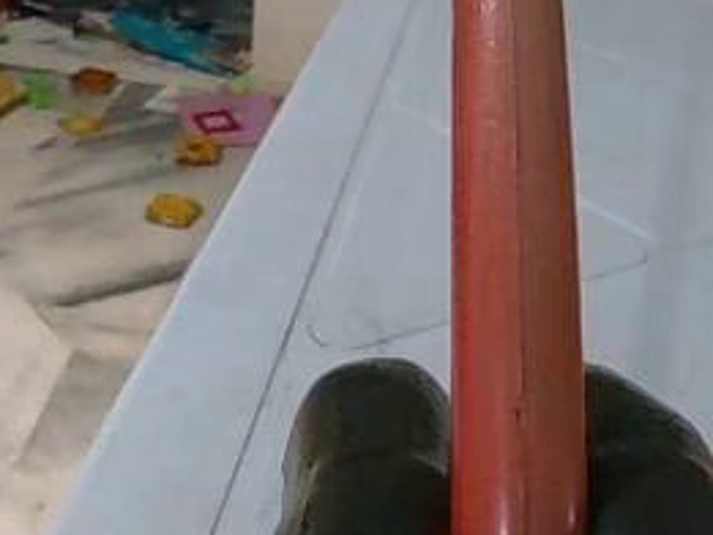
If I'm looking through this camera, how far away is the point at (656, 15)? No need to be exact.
53 cm from the camera.
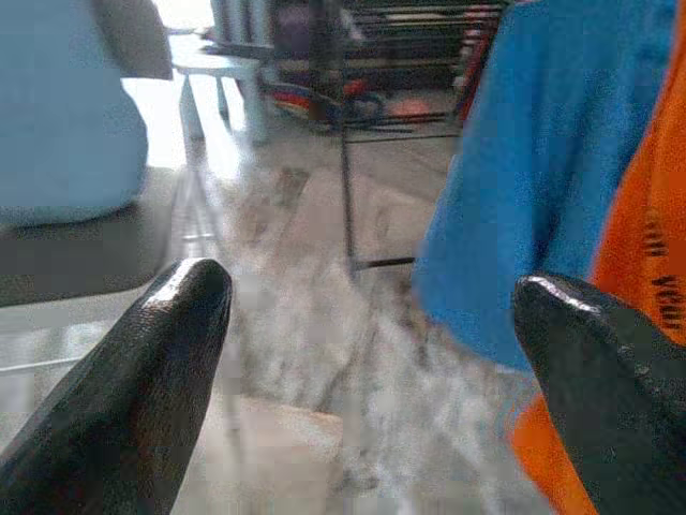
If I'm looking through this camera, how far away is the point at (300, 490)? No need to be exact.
78 cm from the camera.
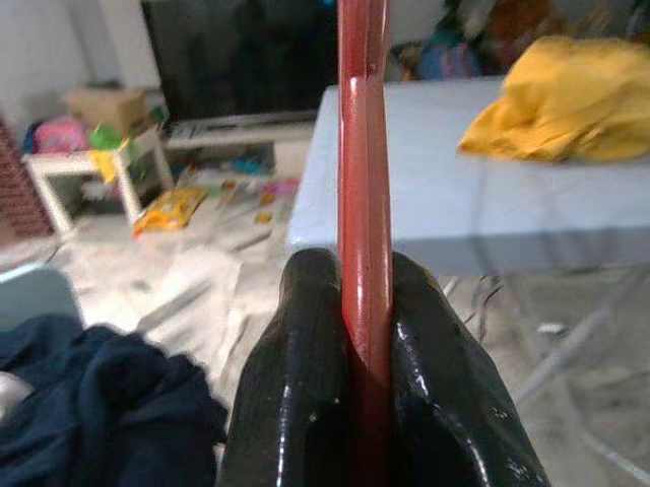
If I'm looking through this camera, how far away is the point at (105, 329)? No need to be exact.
49 cm from the camera.
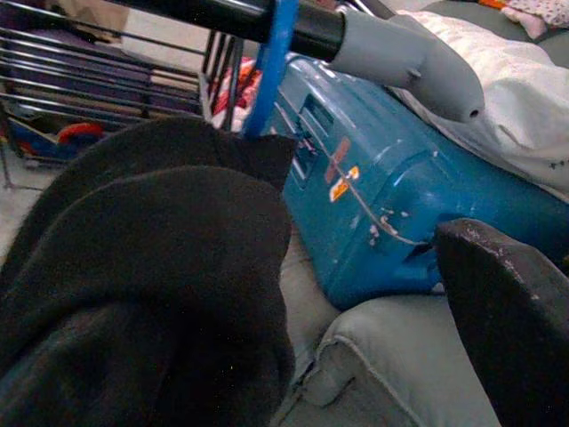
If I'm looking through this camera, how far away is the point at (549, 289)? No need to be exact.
6 cm from the camera.
